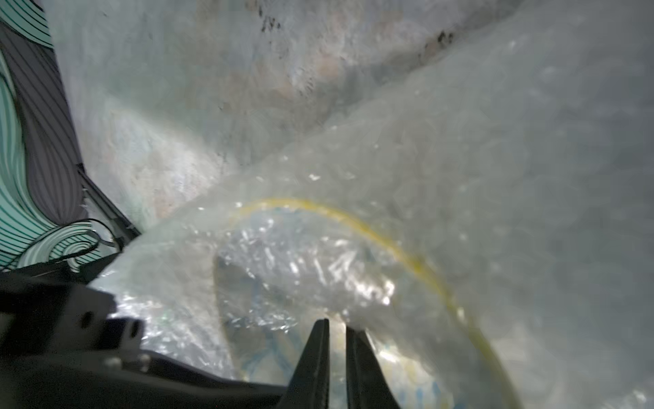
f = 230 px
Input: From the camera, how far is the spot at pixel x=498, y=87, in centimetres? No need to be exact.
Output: 8 cm
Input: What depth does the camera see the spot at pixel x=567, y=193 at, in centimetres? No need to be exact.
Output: 8 cm
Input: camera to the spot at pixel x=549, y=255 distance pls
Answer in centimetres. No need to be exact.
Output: 8 cm
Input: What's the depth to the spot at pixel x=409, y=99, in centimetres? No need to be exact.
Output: 10 cm
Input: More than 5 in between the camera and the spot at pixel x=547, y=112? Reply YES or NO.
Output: NO
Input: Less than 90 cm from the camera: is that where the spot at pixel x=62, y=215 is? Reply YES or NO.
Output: YES
